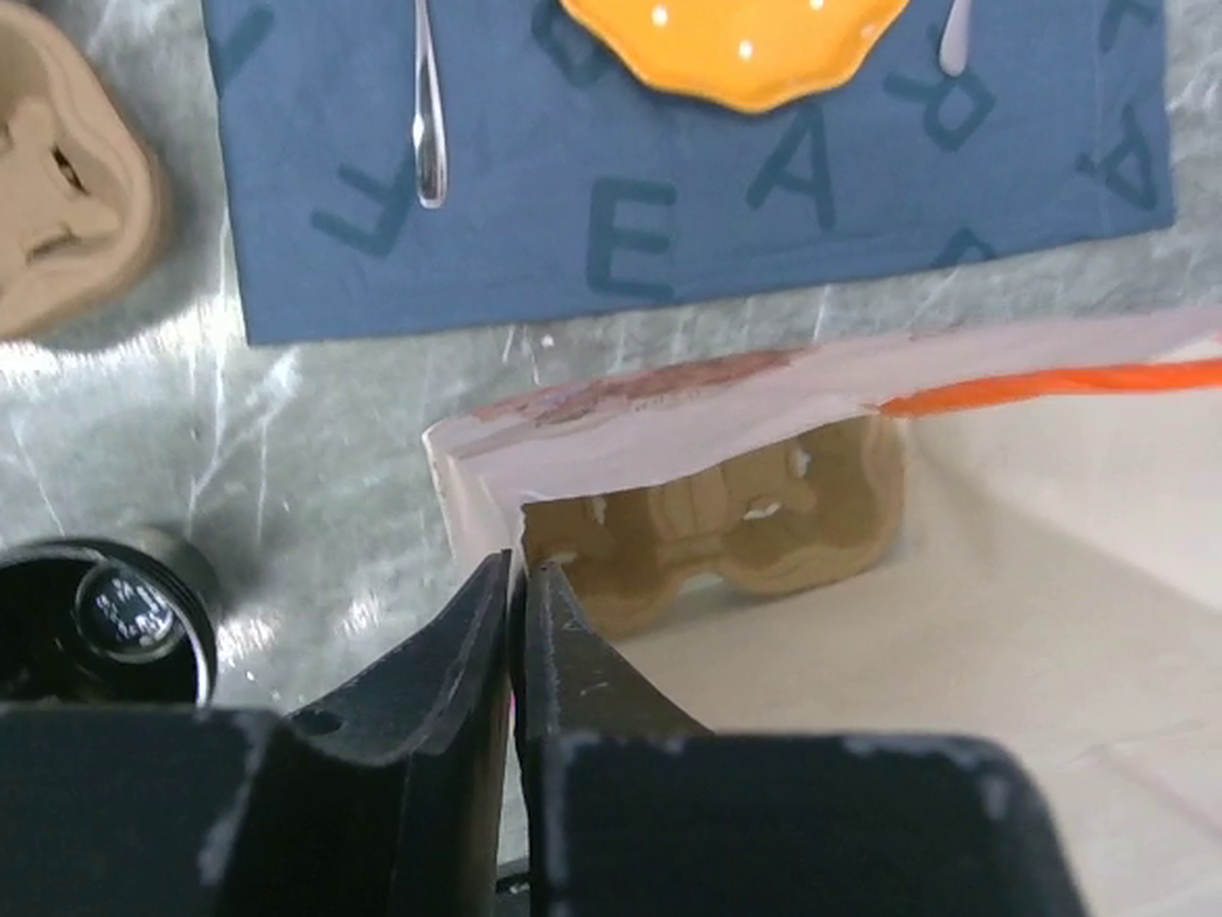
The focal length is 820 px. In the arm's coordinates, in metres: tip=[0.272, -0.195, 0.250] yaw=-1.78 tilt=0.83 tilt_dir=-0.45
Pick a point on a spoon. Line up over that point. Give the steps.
Spoon: at (429, 132)
Going straight down, the gripper lands at: (412, 472)
Offset right in the picture ≈ 0.007 m
Offset up in the picture ≈ 0.152 m
Picture right, in the arm's axes = (cos(yaw), sin(yaw)) = (cos(-1.78), sin(-1.78)) = (-0.208, -0.978)
Picture up, in the arm's axes = (-sin(yaw), cos(yaw)) = (0.978, -0.208)
Move = offset right · picture right + offset up · picture up = 0.007 · (-0.208, -0.978) + 0.152 · (0.978, -0.208) = (0.147, -0.038) m
New position = tip + move = (0.272, -0.195) + (0.147, -0.038) = (0.419, -0.233) m
Distance to move = √(0.147² + (-0.038)²) = 0.152 m
Lined up to begin with (within 0.02 m)? 0.152 ≥ 0.02, so no
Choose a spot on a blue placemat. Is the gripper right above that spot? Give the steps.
Blue placemat: at (605, 194)
Going straight down, the gripper lands at: (412, 472)
Offset right in the picture ≈ 0.089 m
Offset up in the picture ≈ 0.131 m
Picture right, in the arm's axes = (cos(yaw), sin(yaw)) = (cos(-1.78), sin(-1.78)) = (-0.208, -0.978)
Picture up, in the arm's axes = (-sin(yaw), cos(yaw)) = (0.978, -0.208)
Move = offset right · picture right + offset up · picture up = 0.089 · (-0.208, -0.978) + 0.131 · (0.978, -0.208) = (0.110, -0.114) m
New position = tip + move = (0.272, -0.195) + (0.110, -0.114) = (0.382, -0.309) m
Distance to move = √(0.110² + (-0.114)²) = 0.158 m
Lined up (within 0.02 m)? 0.158 ≥ 0.02, so no
